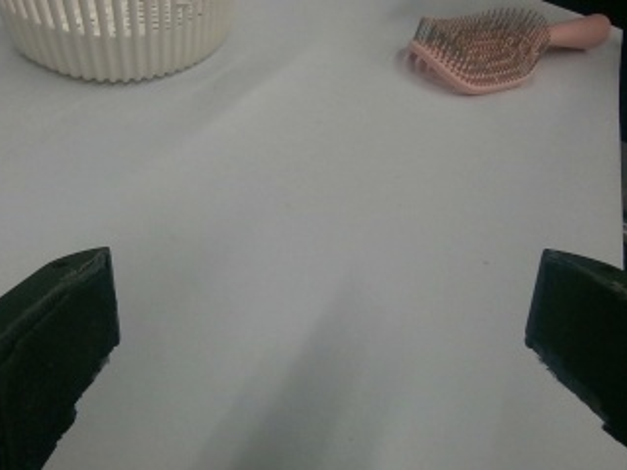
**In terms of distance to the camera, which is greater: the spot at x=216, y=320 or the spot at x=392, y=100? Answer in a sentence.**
Between the spot at x=216, y=320 and the spot at x=392, y=100, the more distant from the lens is the spot at x=392, y=100.

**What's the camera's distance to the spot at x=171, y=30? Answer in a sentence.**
The camera depth at the spot at x=171, y=30 is 0.237 m.

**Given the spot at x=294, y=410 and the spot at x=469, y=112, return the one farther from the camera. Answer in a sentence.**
In terms of distance to the camera, between the spot at x=294, y=410 and the spot at x=469, y=112 the larger belongs to the spot at x=469, y=112.

